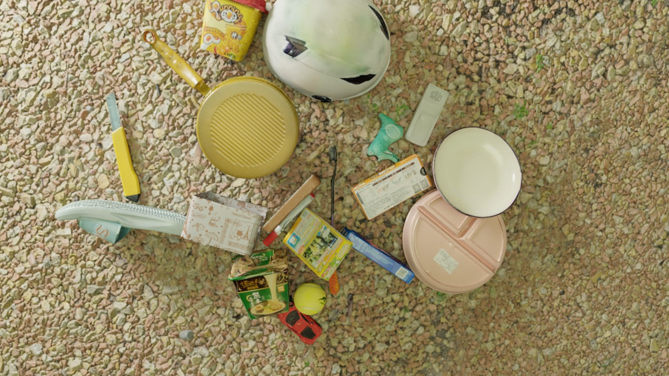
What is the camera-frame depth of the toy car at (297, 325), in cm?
100.1
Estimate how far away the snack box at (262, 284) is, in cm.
95.4
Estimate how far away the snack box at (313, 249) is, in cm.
94.3
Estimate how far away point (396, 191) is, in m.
0.975
